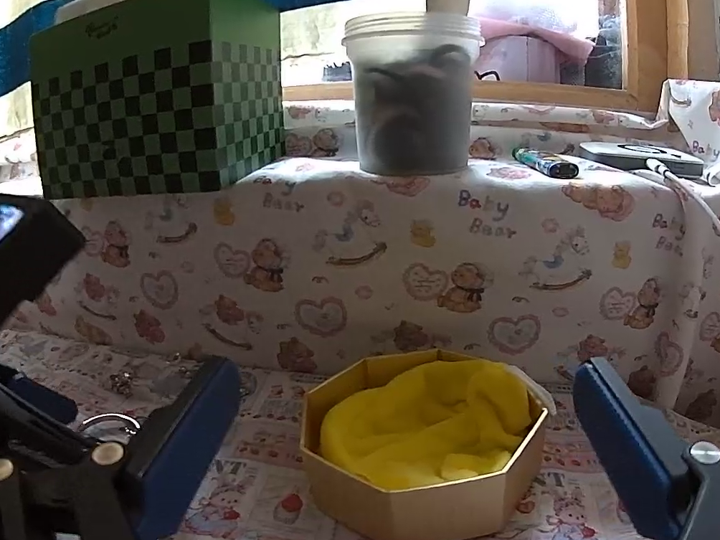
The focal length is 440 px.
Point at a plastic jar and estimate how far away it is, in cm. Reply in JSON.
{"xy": [412, 64], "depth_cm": 25.8}
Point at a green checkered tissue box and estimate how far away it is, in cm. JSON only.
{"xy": [153, 92], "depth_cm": 22.9}
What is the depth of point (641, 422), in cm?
7.6
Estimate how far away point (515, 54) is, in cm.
42.2
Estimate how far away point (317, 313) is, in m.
0.293
